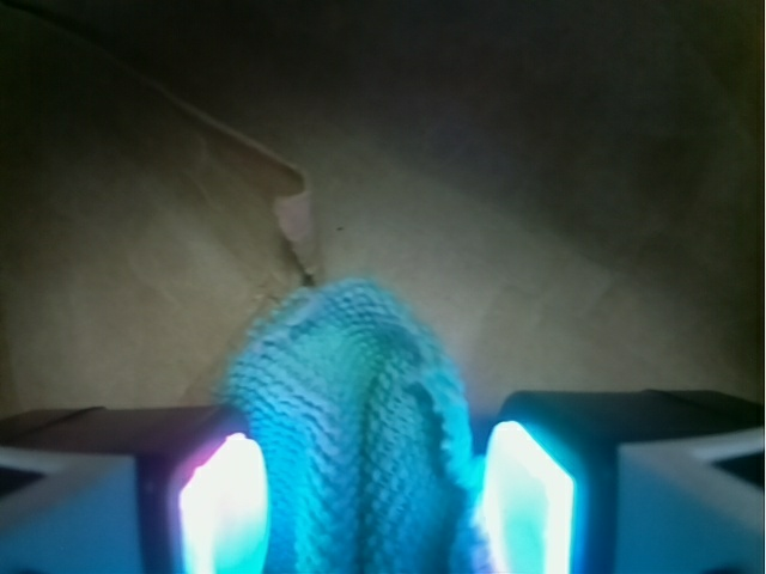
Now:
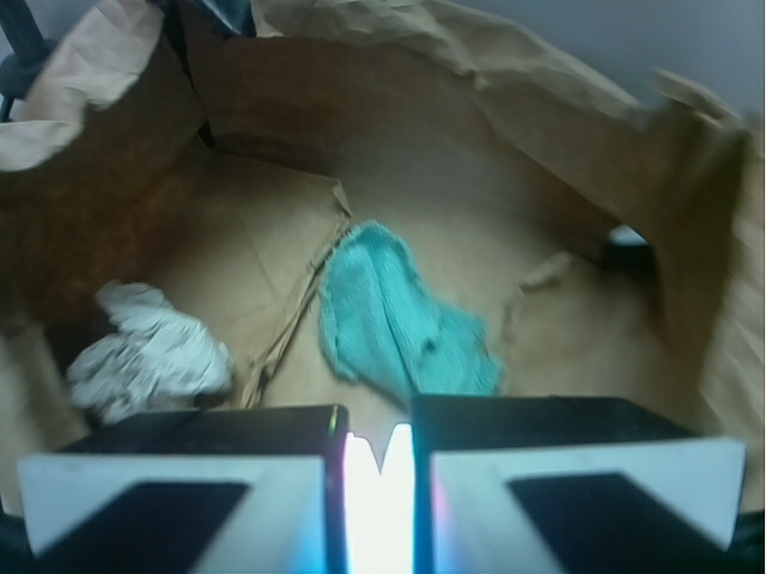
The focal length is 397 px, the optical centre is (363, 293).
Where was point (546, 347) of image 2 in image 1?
out of view
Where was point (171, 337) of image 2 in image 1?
out of view
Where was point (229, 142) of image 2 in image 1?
out of view
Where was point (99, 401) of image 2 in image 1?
out of view
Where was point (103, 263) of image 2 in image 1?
out of view
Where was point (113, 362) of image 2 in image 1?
out of view
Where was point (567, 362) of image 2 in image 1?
out of view
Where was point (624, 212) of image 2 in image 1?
out of view
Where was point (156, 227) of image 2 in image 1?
out of view
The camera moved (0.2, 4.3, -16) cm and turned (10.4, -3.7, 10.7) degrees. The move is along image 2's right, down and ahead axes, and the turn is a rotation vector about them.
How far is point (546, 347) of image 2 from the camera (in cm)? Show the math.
Same point in image 1: out of view, so can't triangulate
Depth by eye ≈ 19.3 cm
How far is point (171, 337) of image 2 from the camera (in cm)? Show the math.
Same point in image 1: out of view, so can't triangulate
Depth by eye ≈ 14.4 cm
